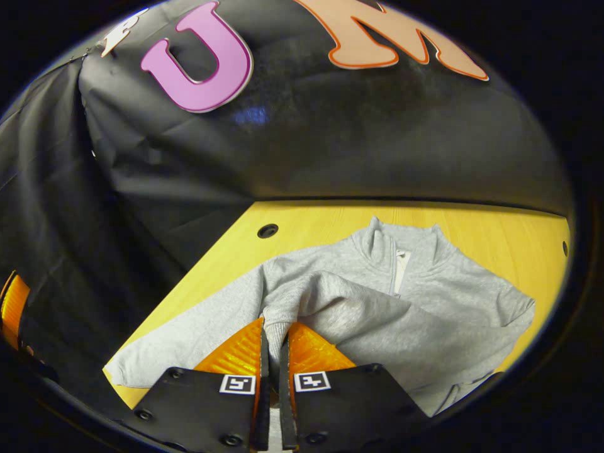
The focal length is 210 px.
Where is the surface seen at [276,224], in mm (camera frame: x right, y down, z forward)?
(-65, -5, 515)

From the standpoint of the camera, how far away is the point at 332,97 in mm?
288

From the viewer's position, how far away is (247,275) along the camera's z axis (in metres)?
0.380

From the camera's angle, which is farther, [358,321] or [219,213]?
[219,213]

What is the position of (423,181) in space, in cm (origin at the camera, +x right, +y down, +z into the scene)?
(25.2, -10.3, 35.0)

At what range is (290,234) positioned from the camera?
465mm

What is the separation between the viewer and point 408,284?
26.5 cm

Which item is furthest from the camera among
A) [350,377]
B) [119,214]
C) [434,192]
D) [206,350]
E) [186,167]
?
[119,214]

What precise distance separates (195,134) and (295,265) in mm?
425

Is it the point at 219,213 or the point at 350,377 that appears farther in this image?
the point at 219,213

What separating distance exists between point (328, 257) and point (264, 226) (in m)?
0.232

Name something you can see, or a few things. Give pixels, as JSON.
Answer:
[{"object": "yellow wooden bench", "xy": [503, 233]}, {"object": "grey garment", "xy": [421, 314]}]

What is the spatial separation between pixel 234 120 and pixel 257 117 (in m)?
0.056

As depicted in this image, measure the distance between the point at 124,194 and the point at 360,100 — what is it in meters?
0.810

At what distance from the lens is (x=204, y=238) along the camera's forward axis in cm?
63.4

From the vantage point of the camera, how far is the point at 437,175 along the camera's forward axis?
32.5 centimetres

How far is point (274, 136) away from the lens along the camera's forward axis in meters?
0.381

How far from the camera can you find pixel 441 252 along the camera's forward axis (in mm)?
269
